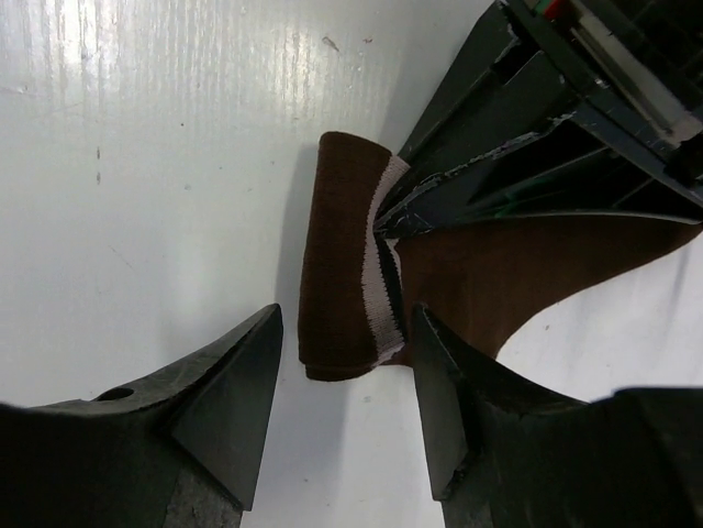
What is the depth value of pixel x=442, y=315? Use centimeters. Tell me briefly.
The distance from the camera to pixel x=442, y=315 is 19.5 centimeters.
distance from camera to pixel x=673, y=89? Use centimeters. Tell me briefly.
The camera sees pixel x=673, y=89 at a depth of 9.0 centimeters.
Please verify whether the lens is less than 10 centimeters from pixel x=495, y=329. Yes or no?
no
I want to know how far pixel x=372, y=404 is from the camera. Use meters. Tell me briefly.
The distance from the camera to pixel x=372, y=404 is 0.195 meters.
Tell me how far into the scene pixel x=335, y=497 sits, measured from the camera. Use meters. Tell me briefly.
Pixel x=335, y=497 lies at roughly 0.199 meters from the camera.
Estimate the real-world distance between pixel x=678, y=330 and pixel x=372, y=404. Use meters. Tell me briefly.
The straight-line distance between pixel x=678, y=330 and pixel x=372, y=404 is 0.199 meters.
